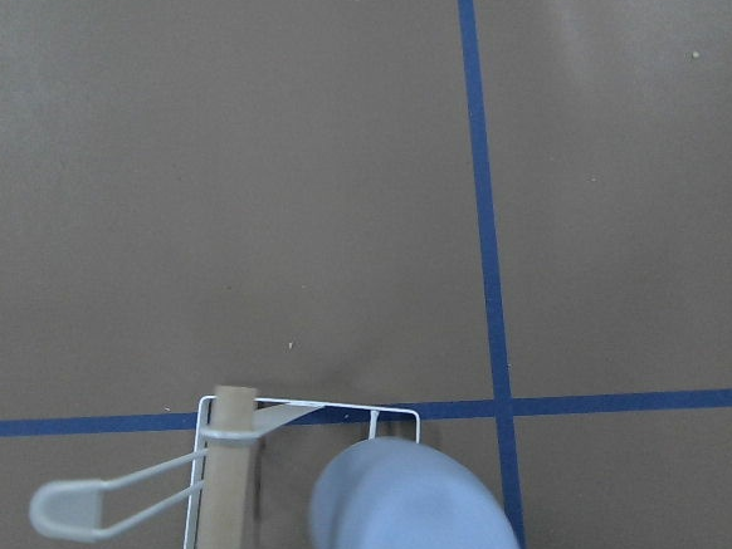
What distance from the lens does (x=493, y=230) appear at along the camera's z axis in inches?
14.39

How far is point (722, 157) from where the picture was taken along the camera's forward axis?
362mm

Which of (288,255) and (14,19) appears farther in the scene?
(14,19)

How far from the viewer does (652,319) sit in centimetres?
35.0

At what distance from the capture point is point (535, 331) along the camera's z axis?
0.354 meters

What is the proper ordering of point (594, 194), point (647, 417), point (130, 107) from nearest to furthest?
point (647, 417), point (594, 194), point (130, 107)

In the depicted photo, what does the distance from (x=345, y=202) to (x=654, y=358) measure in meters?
0.208

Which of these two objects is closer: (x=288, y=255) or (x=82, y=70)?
(x=288, y=255)

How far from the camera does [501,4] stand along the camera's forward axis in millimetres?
390

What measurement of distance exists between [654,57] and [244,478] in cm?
35.8

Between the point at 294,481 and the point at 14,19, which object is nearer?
the point at 294,481

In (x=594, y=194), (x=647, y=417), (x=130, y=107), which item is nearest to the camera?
(x=647, y=417)

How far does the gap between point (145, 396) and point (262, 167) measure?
0.540ft

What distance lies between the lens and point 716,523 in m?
0.330

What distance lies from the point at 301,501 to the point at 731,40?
1.290 feet

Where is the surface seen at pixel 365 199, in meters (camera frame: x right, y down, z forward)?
(0.000, -0.048, 0.375)

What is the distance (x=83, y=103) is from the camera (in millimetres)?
402

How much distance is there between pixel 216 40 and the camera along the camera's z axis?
1.317 feet

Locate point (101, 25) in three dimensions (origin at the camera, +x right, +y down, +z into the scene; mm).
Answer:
(-188, -177, 411)

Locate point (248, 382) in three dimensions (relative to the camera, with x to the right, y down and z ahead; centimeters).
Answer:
(-7.3, 6.7, 36.1)

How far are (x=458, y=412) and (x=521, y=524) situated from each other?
71 mm

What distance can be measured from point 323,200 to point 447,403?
14.9 centimetres

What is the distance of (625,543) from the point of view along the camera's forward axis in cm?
33.1
